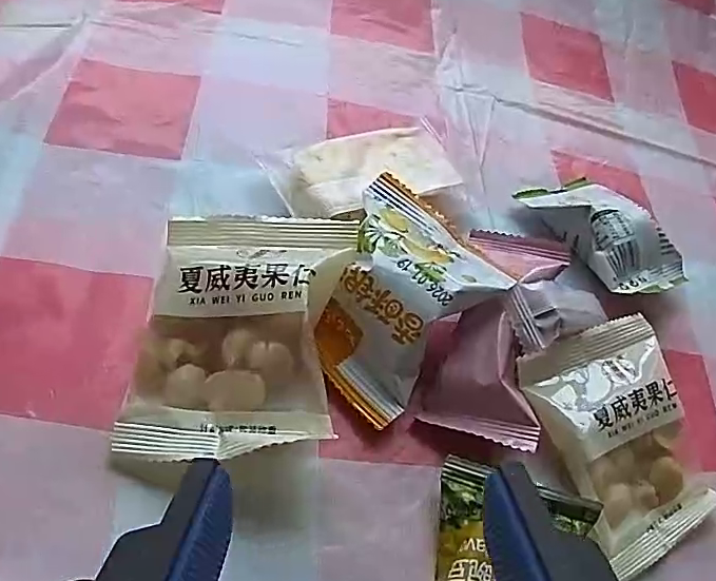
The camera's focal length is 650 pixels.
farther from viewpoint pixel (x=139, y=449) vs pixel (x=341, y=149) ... pixel (x=341, y=149)
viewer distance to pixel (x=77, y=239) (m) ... 0.207
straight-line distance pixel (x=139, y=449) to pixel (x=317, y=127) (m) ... 0.157
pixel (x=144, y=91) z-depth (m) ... 0.256
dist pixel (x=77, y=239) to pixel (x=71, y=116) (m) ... 0.064
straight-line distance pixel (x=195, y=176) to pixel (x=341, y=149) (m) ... 0.056
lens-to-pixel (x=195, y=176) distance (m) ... 0.236
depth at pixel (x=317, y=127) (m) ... 0.269
